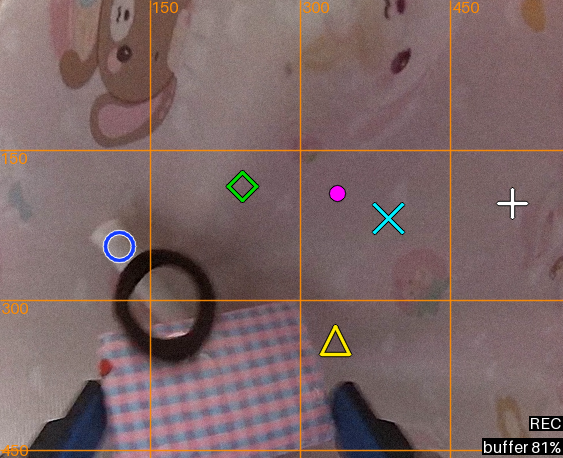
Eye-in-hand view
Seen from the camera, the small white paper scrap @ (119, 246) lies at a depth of 0.122m.
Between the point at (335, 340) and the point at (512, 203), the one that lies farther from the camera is the point at (335, 340).
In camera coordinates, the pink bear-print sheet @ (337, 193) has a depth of 0.117m.
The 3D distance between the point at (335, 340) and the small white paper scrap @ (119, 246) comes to 0.093m.
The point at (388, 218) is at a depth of 0.123m.
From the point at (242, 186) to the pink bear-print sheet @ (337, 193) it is 0.031m.
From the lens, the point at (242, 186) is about 0.115m away.
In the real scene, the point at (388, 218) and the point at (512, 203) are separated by 0.049m, point to point.
